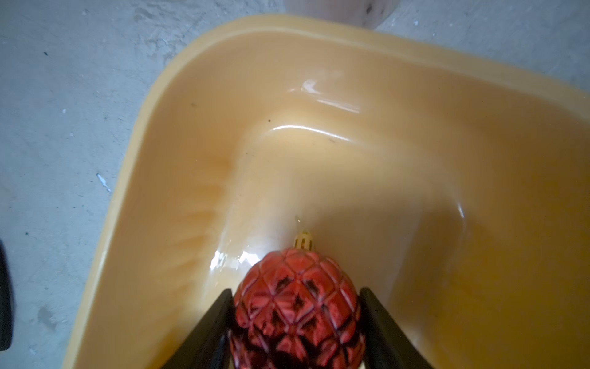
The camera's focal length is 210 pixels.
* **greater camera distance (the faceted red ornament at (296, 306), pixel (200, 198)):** pixel (200, 198)
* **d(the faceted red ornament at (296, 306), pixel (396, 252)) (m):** 0.08
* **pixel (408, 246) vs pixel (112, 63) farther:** pixel (112, 63)
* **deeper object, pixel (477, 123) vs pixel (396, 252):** pixel (396, 252)
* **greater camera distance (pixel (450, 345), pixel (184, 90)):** pixel (450, 345)
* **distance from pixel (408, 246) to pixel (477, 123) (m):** 0.07
